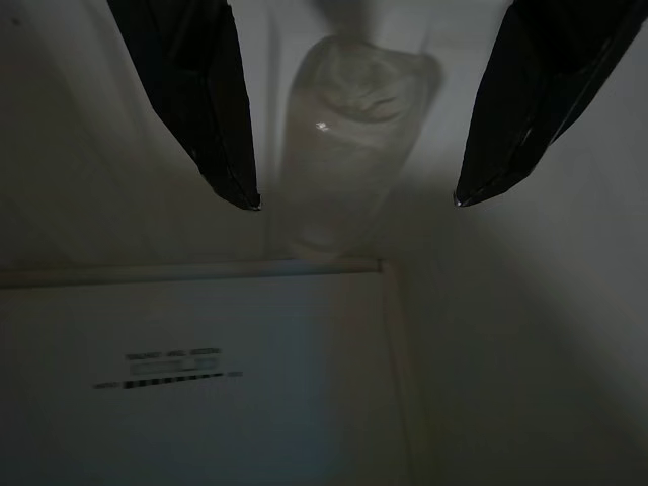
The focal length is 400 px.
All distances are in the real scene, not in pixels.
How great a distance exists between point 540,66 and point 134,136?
18.9 centimetres

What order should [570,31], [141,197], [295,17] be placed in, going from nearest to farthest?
[570,31] < [295,17] < [141,197]

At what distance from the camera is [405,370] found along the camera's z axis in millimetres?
341

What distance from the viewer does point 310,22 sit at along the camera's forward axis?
5.89 inches

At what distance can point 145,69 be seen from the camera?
6.7cm

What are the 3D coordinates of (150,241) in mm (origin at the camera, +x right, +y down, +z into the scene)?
(-135, -7, 311)

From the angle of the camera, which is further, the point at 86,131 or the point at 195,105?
the point at 86,131

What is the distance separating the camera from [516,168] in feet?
0.273

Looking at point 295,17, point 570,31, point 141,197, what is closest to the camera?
point 570,31

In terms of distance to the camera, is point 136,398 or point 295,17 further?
point 136,398

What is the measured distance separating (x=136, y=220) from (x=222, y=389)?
144 millimetres

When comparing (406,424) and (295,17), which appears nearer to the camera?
(295,17)

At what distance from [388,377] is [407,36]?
26.8cm

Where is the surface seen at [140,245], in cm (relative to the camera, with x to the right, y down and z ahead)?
(-14.4, -0.4, 31.5)

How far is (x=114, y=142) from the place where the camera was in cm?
20.3

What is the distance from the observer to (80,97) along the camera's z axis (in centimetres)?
17.4

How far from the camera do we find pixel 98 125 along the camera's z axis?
19.1 cm

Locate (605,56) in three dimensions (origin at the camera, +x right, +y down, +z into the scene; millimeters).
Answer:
(45, -31, 64)

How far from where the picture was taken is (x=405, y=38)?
15.6 centimetres

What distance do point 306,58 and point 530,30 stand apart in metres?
0.108

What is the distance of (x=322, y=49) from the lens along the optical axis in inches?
6.24

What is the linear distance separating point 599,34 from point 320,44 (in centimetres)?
11.4
